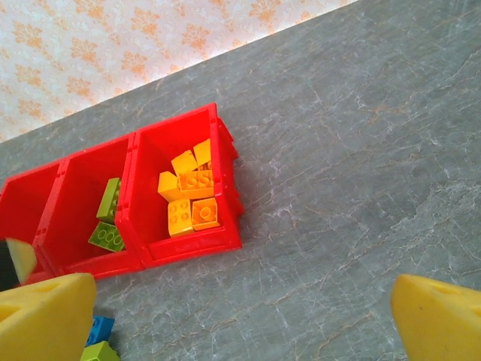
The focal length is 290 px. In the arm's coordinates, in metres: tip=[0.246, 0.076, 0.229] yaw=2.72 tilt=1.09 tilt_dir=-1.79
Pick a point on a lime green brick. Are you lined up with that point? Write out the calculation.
Lime green brick: pixel (106, 213)
Spot straight below the gripper: (333, 344)
Gap right in the picture ≈ -0.271 m
Gap up in the picture ≈ 0.161 m
Picture right, in the arm's axes = (cos(yaw), sin(yaw)) = (cos(2.72), sin(2.72)) = (-0.912, 0.409)
Picture up, in the arm's axes = (-sin(yaw), cos(yaw)) = (-0.409, -0.912)
Move = gap right × picture right + gap up × picture up = -0.271 × (-0.912, 0.409) + 0.161 × (-0.409, -0.912) = (0.181, -0.258) m
New position = tip + move = (0.246, 0.076) + (0.181, -0.258) = (0.427, -0.182) m
Distance to move = √(0.181² + (-0.258)²) = 0.315 m
Lined up (within 0.02 m)? 0.315 ≥ 0.02, so no
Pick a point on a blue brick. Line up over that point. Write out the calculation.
Blue brick: pixel (101, 331)
Spot straight below the gripper: (333, 344)
Gap right in the picture ≈ -0.254 m
Gap up in the picture ≈ 0.019 m
Picture right, in the arm's axes = (cos(yaw), sin(yaw)) = (cos(2.72), sin(2.72)) = (-0.912, 0.409)
Picture up, in the arm's axes = (-sin(yaw), cos(yaw)) = (-0.409, -0.912)
Move = gap right × picture right + gap up × picture up = -0.254 × (-0.912, 0.409) + 0.019 × (-0.409, -0.912) = (0.224, -0.121) m
New position = tip + move = (0.246, 0.076) + (0.224, -0.121) = (0.470, -0.045) m
Distance to move = √(0.224² + (-0.121)²) = 0.255 m
Lined up before the move (within 0.02 m)? 0.255 ≥ 0.02, so no
